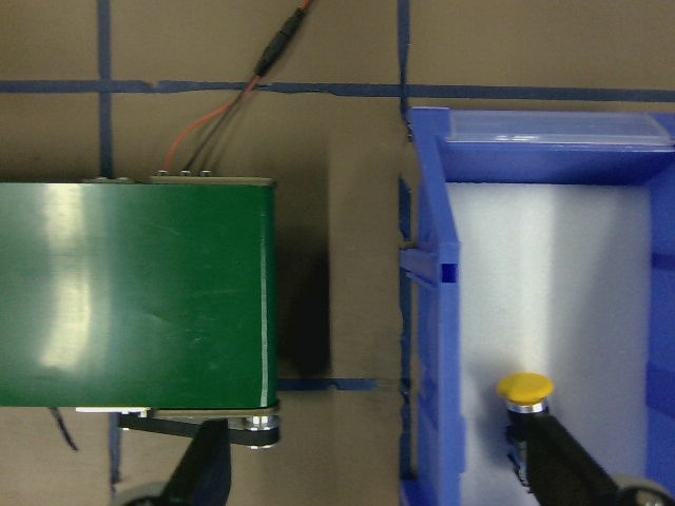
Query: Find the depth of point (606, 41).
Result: 39.7 centimetres
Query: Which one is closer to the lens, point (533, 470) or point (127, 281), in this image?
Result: point (533, 470)
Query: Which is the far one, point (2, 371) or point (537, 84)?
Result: point (537, 84)
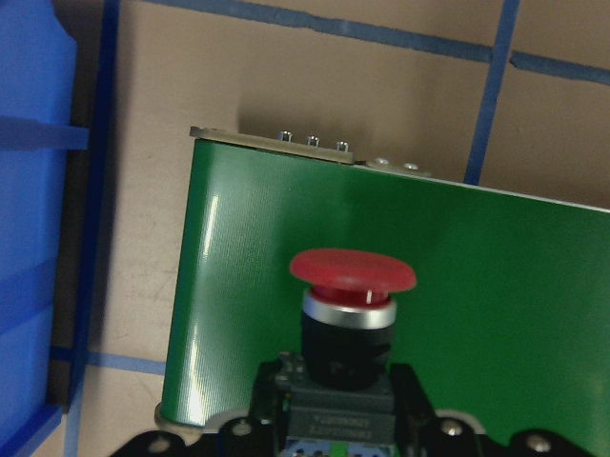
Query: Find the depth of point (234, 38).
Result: 27.4 centimetres
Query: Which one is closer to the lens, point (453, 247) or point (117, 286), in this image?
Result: point (453, 247)
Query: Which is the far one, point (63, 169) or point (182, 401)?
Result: point (63, 169)
